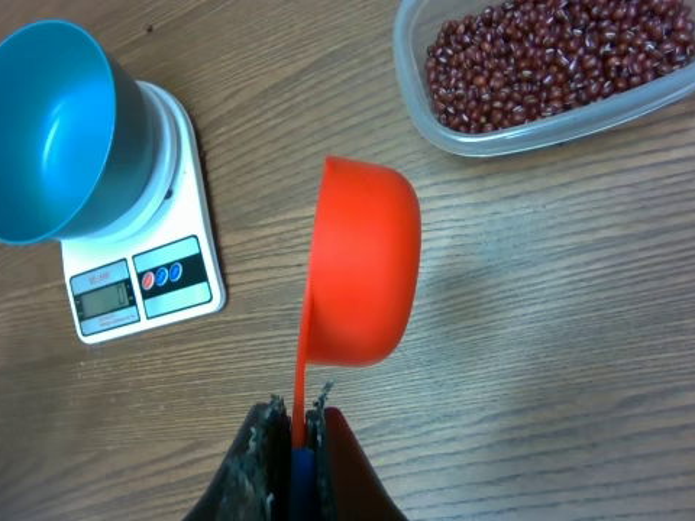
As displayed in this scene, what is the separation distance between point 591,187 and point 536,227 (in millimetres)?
40

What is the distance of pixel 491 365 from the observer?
31.1 centimetres

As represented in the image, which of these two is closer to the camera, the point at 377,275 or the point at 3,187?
the point at 377,275

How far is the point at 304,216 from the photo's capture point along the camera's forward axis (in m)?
0.36

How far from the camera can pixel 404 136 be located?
0.34 m

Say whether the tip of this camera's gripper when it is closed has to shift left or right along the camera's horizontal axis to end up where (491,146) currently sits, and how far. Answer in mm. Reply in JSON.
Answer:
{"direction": "right", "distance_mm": 84}

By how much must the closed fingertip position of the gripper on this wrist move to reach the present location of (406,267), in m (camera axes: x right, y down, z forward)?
(0.023, -0.033, 0.028)

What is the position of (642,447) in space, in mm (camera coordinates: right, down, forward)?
(169, 108, 283)

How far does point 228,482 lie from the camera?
0.06 meters

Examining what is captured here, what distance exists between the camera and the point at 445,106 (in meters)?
0.30

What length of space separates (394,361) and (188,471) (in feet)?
0.64

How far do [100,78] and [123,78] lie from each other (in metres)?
0.07

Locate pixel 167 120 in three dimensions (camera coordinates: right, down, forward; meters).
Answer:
(-0.145, -0.112, 0.365)

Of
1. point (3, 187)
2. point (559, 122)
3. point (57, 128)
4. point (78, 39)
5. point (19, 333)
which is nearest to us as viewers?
point (559, 122)

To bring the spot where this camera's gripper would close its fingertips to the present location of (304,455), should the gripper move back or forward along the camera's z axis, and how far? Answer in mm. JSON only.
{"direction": "back", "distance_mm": 17}

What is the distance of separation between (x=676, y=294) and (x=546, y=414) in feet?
0.34

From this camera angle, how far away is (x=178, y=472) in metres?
0.37

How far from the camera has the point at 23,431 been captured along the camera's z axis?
16.88 inches

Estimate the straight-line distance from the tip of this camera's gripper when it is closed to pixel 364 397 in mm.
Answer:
248

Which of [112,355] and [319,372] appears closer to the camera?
[319,372]

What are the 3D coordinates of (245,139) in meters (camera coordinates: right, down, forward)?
(-0.085, -0.100, 0.384)

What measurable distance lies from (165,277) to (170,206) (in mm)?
58

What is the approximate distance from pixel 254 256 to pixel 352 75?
16.0 centimetres

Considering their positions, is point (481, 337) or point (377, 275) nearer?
point (377, 275)

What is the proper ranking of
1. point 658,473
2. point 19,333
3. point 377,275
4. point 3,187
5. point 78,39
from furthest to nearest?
point 19,333 > point 3,187 > point 78,39 > point 658,473 > point 377,275

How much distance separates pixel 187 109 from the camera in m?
0.41

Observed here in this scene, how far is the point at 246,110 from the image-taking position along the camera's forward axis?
0.39 metres
